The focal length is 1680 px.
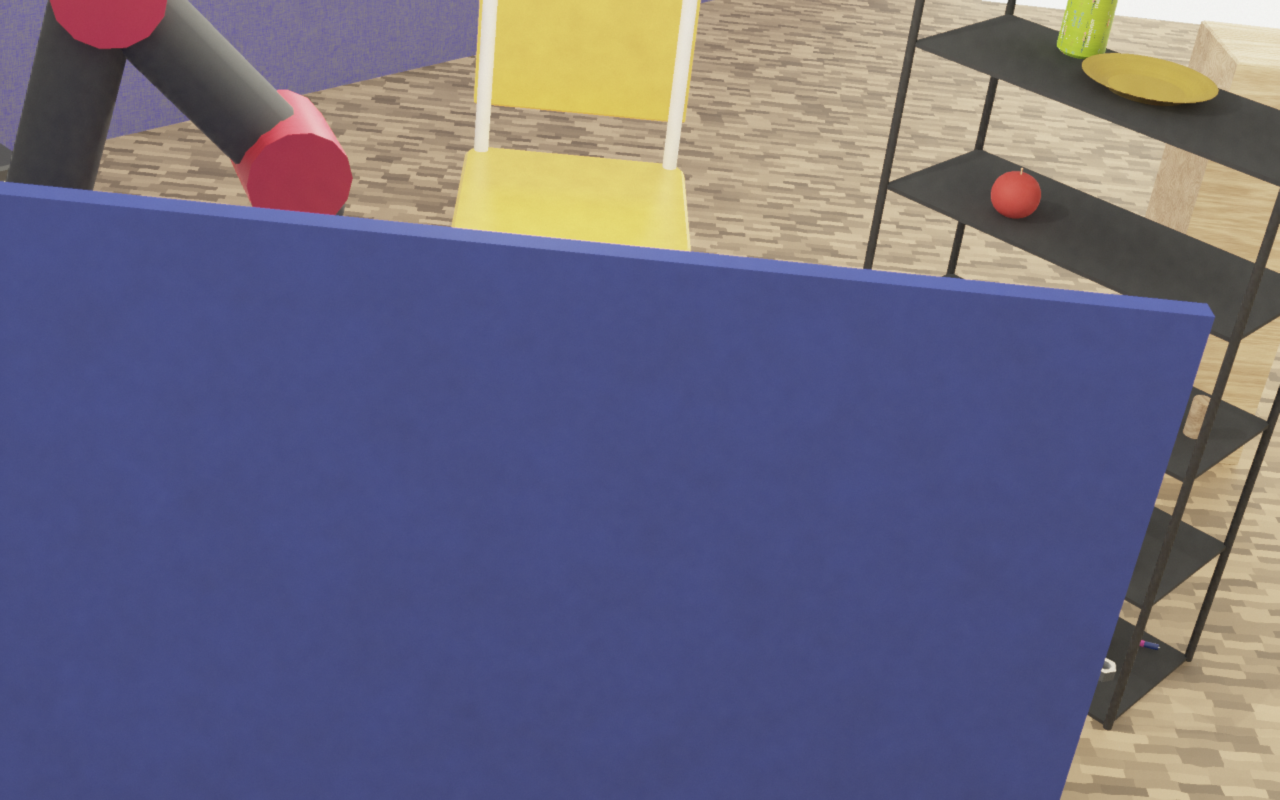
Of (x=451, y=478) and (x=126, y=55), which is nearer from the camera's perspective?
(x=451, y=478)

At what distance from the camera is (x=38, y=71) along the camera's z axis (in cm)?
155.6

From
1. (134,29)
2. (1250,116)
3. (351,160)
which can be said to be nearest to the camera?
(134,29)

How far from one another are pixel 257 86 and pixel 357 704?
1.998 feet

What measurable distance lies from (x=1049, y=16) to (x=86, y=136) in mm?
5095

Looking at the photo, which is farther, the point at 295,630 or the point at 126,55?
the point at 126,55

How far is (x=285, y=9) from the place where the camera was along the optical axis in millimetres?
4562

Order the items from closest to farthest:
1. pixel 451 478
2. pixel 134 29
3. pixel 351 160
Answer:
pixel 451 478, pixel 134 29, pixel 351 160

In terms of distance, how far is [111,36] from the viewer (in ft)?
5.00

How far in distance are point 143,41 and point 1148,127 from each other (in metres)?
1.46

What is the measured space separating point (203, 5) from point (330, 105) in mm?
464

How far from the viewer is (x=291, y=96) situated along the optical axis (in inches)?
66.26

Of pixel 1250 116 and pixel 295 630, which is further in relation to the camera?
pixel 1250 116

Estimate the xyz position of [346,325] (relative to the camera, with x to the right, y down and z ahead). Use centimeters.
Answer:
(-21.0, -5.3, 120.7)

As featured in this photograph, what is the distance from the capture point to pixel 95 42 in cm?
152.1

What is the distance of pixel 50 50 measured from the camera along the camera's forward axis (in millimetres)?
1541

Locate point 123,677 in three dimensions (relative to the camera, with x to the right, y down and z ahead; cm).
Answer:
(-42.3, 22.7, 137.9)

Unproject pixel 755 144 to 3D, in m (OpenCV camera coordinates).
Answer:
(0.327, -0.724, 4.772)

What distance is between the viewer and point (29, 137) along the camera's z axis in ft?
5.17

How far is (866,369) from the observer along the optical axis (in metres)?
1.22

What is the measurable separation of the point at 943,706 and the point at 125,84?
347.5 centimetres

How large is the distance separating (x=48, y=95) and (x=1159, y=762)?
78.70 inches

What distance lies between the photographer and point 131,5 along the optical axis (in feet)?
4.97
